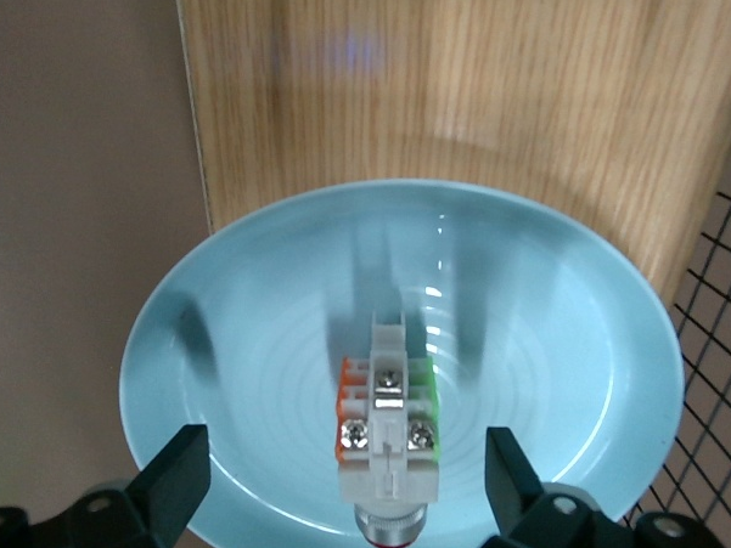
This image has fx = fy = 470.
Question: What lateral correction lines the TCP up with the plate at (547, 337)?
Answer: 2.7 in right, roughly.

